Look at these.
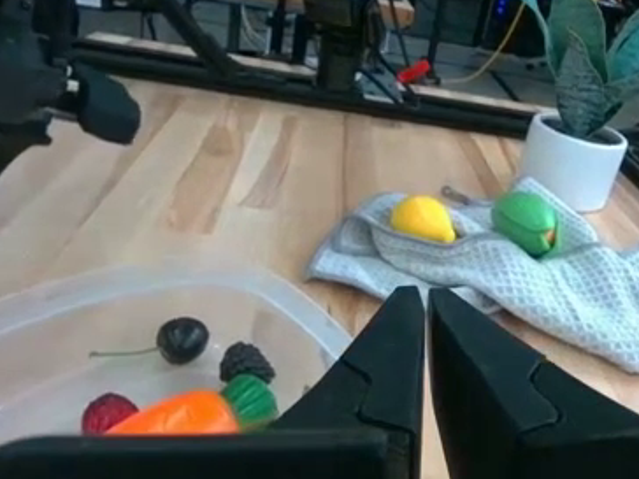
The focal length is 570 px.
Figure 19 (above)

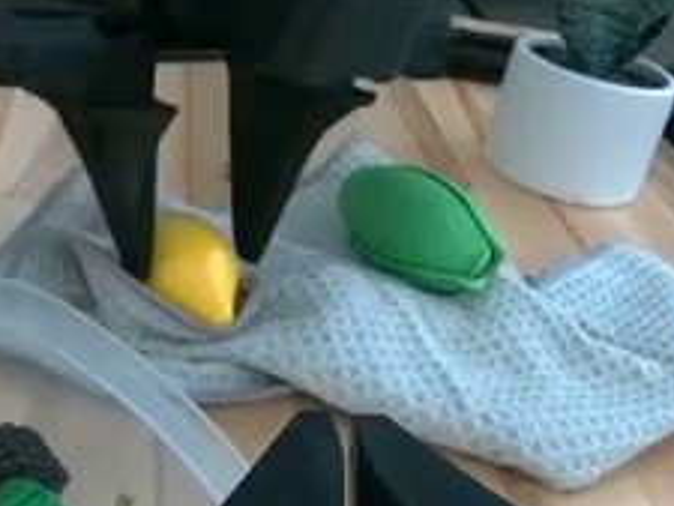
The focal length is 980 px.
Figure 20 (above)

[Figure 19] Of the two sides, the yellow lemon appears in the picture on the right.
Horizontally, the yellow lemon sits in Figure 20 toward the left.
